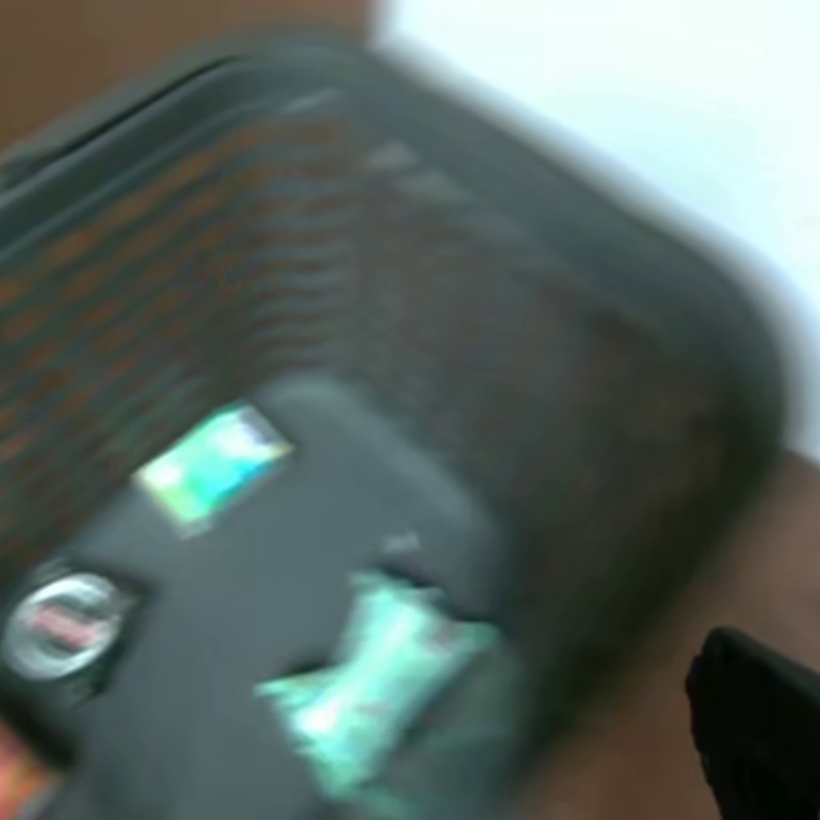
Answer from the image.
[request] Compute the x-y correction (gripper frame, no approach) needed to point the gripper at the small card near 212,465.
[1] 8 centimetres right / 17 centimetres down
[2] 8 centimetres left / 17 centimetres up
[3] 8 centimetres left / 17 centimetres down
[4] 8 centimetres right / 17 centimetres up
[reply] 3
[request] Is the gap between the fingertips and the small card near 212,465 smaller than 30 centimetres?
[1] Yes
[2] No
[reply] 2
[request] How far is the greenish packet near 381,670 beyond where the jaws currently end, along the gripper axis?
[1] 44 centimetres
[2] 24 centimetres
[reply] 2
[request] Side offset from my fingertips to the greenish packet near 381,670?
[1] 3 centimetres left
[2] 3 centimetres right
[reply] 2
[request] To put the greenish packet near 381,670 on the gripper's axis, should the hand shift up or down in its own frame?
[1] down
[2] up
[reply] 1
